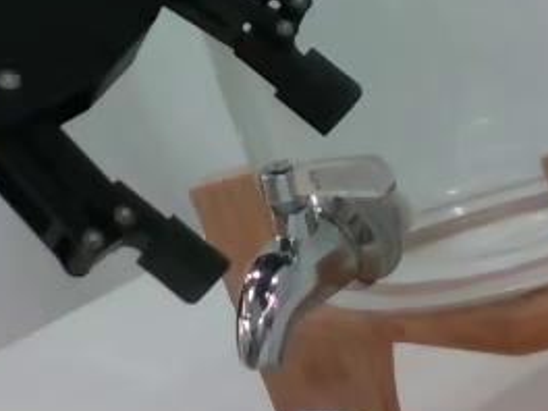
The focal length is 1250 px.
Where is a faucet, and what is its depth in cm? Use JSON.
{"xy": [312, 252], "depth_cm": 38.2}
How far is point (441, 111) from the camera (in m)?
0.377
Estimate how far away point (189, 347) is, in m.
0.741
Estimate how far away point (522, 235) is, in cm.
37.6
